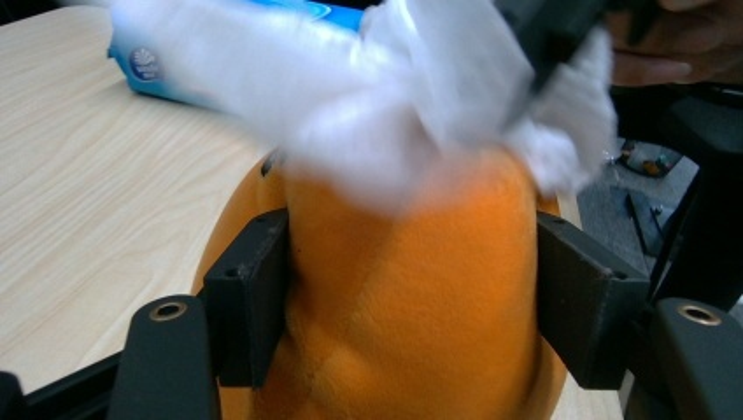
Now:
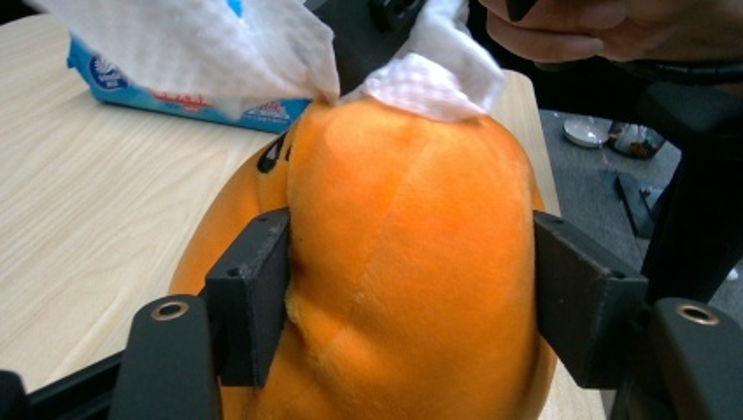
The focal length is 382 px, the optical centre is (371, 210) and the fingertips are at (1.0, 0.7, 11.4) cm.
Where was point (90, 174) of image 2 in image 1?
[125, 160]
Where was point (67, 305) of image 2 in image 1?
[106, 283]
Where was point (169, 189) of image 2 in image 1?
[200, 179]
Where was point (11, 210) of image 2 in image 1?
[52, 190]
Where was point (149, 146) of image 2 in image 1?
[182, 137]
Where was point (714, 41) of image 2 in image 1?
out of view
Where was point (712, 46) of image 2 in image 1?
out of view
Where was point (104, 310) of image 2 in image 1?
[141, 290]
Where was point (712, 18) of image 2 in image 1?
out of view
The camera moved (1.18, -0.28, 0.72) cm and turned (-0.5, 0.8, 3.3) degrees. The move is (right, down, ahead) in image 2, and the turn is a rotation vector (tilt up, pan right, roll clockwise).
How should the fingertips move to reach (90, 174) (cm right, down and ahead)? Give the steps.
In image 1: (125, 160)
Lens distortion: small
Corrected for the turn = (125, 160) rotated by (0.5, -0.8, -3.3) degrees = (115, 171)
Shift in x = 115 - 90 = 25 px
Pixels from centre = 115 - 371 = -256 px
Depth = (focal length · move right - pixels from centre · move ahead) / shift = (382 · 1.18 - (-256) · 0.72) / 25 = (450.76 - (-184.32)) / 25 = 635.08 / 25 = 25.4 cm
Right of the camera ≈ -18.9 cm
Down from the camera ≈ -2.4 cm
Offset = (right, down, depth) - fingertips = (-18.9, -2.4, 25.4) - (1.0, 0.7, 11.4) = (-19.9, -3.1, 14.0) cm
Between the fingers? no
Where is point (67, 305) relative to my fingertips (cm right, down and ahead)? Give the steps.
In image 1: (106, 283)
Lens distortion: small
Corrected for the turn = (106, 283) rotated by (0.5, -0.8, -3.3) degrees = (103, 296)
Shift in x = 103 - 67 = 36 px
Pixels from centre = 103 - 371 = -268 px
Depth = (focal length · move right - pixels from centre · move ahead) / shift = (382 · 1.18 - (-268) · 0.72) / 36 = (450.76 - (-192.96)) / 36 = 643.72 / 36 = 17.9 cm
Right of the camera ≈ -14.4 cm
Down from the camera ≈ 4.5 cm
Offset = (right, down, depth) - fingertips = (-14.4, 4.5, 17.9) - (1.0, 0.7, 11.4) = (-15.4, 3.8, 6.5) cm
Between the fingers? no
